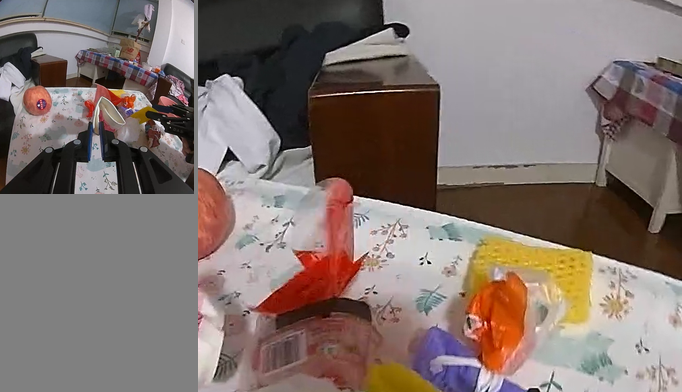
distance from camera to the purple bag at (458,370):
186 millimeters
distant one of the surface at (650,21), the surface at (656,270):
the surface at (650,21)
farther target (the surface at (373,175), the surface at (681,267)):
the surface at (681,267)
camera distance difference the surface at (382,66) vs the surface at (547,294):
502 millimeters
